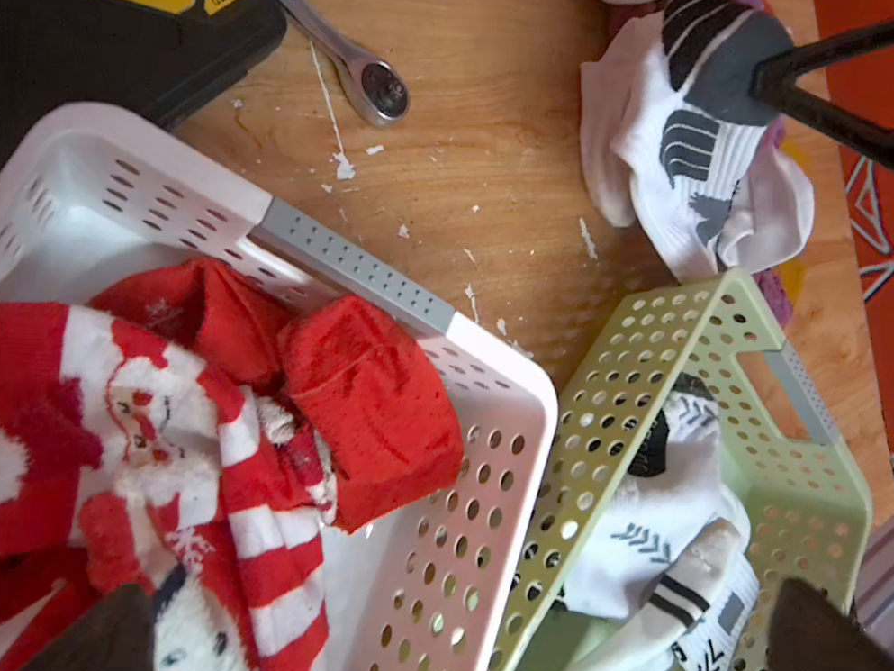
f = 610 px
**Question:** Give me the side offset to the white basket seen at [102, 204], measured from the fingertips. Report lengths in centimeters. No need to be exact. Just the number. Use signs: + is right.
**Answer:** -13

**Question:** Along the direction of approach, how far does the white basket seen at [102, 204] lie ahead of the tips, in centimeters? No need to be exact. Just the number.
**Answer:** 15

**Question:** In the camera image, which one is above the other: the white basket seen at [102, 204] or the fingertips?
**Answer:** the white basket seen at [102, 204]

